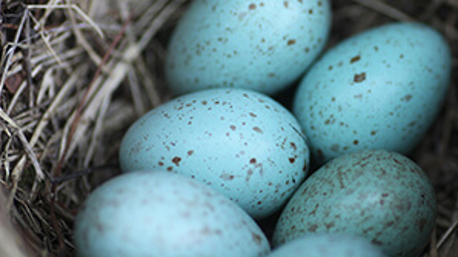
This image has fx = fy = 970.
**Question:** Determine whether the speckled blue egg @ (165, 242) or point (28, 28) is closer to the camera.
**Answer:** The closer one is the speckled blue egg @ (165, 242).

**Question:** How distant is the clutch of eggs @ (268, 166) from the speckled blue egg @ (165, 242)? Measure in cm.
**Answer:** About 2.5cm.

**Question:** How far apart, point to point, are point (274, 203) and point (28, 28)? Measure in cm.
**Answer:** Best guess: 4.8cm.

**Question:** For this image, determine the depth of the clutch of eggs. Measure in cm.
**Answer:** 15.0cm from the camera.

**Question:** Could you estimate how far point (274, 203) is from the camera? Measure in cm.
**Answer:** 15.4cm.

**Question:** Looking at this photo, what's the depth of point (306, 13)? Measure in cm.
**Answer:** The camera is 16.3cm from point (306, 13).

